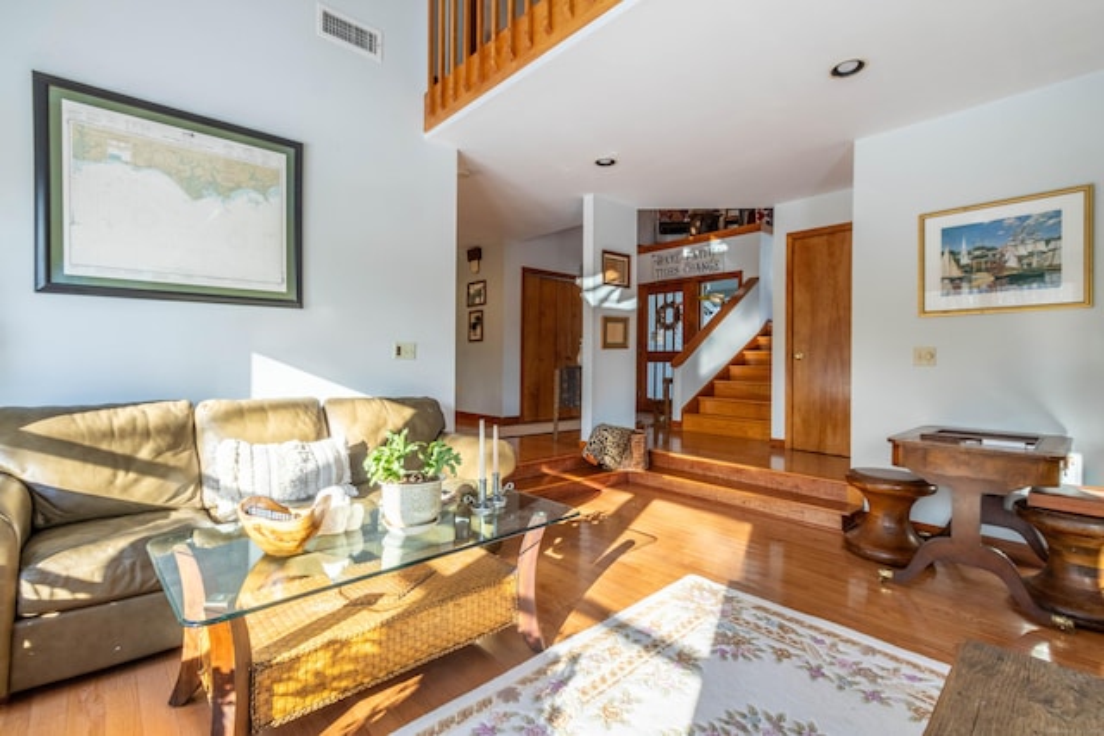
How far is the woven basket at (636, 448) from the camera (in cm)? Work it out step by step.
Edges: (640, 429), (636, 472)
Actual size ≈ 37.6 cm
Apparent size = √((640 − 636)² + (472 − 429)²) = 43 px
Focal length ≈ 520 px
Distance = focal length × actual size ÷ apparent size = 520 × 37.6 ÷ 43 = 454.7 cm
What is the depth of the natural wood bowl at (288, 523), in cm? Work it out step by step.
Edges: (238, 515), (325, 515)
Actual size ≈ 25.5 cm
Apparent size = 325 − 238 = 87 px
Distance = focal length × actual size ÷ apparent size = 520 × 25.5 ÷ 87 = 152.4 cm
